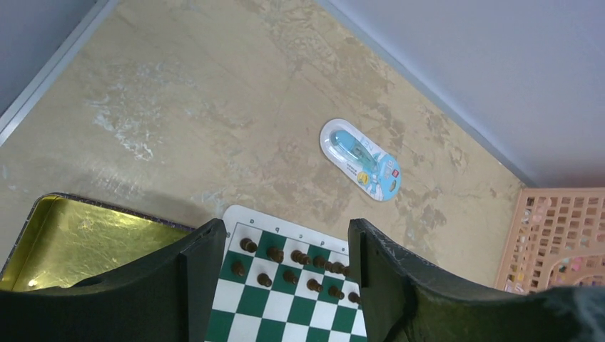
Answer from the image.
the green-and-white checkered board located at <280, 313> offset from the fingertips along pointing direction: 6.0 cm.
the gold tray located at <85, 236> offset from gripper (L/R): 23.1 cm left.
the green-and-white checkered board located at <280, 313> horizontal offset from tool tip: 2.8 cm left.
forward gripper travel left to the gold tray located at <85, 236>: 8.9 cm.
